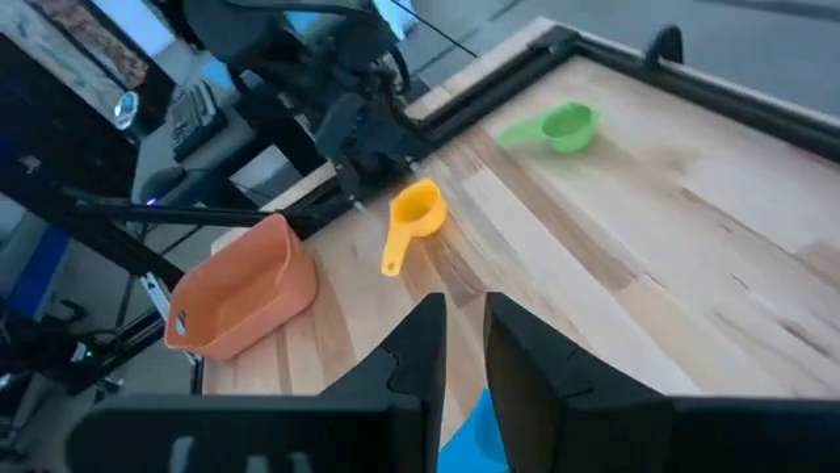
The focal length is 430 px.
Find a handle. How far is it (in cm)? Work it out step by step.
Location: (398, 234)
Opposite edges: (386, 275), (401, 229)
Apparent span = sqrt((401 - 386)^2 + (275 - 229)^2) = 48 px
Physical span ≈ 6.3 cm
Depth = focal length * physical span / apparent span = 430 * 6.3 / 48 = 56.4 cm
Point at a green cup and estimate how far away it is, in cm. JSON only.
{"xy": [565, 126], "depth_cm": 54.7}
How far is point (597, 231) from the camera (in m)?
0.452
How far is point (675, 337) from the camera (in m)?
0.352
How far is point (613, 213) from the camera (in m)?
0.457
